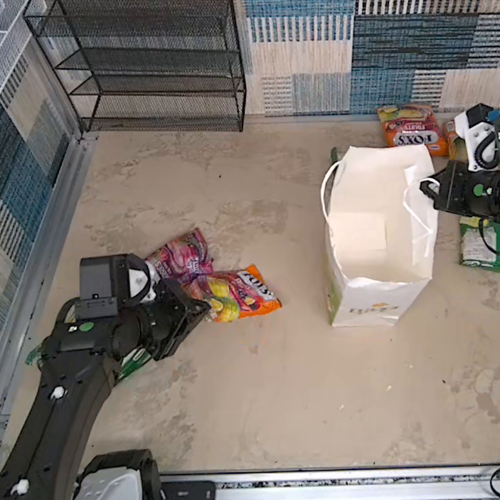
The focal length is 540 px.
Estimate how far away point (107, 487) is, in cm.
59.9
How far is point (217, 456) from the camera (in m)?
0.798
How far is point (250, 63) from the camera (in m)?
1.163
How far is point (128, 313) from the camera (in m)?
0.693
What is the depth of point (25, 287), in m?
1.019
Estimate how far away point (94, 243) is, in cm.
103.5
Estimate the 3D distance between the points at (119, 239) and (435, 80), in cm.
75.4
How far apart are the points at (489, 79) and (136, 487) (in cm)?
102.9
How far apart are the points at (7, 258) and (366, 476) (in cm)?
72.7
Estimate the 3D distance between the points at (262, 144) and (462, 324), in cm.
56.5
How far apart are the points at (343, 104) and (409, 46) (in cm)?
20.8
